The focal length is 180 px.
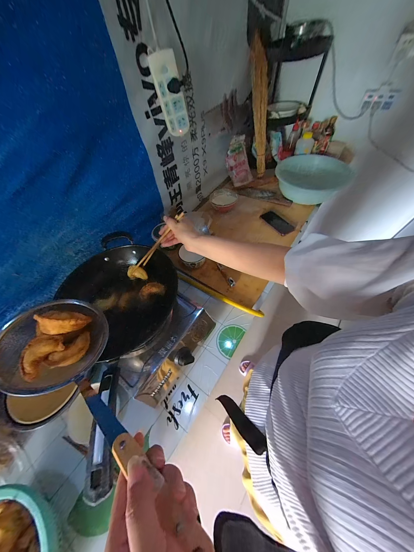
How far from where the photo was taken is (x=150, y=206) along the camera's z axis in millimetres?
713

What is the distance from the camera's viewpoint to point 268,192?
985mm

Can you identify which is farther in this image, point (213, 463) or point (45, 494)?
point (213, 463)

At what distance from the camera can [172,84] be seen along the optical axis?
19.18 inches

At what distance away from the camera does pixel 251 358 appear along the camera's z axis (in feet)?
3.970

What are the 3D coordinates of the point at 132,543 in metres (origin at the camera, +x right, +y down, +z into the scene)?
(-0.051, 0.182, 0.119)

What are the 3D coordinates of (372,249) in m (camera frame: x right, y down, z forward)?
(0.235, -0.038, 0.249)

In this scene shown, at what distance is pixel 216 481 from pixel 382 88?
2.108 m

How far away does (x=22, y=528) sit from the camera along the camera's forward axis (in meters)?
0.346

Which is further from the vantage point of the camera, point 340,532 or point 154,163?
point 154,163

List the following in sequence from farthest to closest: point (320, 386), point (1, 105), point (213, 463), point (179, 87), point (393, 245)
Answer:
point (213, 463) > point (179, 87) > point (1, 105) > point (393, 245) > point (320, 386)

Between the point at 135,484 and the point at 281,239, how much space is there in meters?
0.864

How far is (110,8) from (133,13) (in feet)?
0.194

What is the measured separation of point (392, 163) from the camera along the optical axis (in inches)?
39.45

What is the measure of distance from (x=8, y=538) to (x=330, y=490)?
1.982 feet

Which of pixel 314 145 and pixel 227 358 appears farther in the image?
pixel 314 145

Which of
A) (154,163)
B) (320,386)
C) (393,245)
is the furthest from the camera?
(154,163)

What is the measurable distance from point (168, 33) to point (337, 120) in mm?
1005

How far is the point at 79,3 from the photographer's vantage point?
0.344 m

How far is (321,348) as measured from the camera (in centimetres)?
22.1

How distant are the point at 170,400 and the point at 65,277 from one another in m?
0.496

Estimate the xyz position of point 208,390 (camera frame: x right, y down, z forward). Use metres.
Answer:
(0.003, 0.341, 0.524)

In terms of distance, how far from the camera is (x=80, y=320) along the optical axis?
31.3 centimetres
